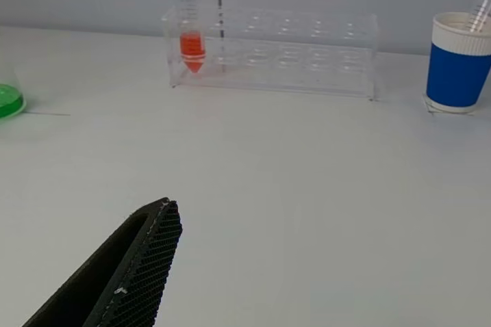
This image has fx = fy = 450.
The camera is 21 centimeters above the table.
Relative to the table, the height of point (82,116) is 0 centimeters.
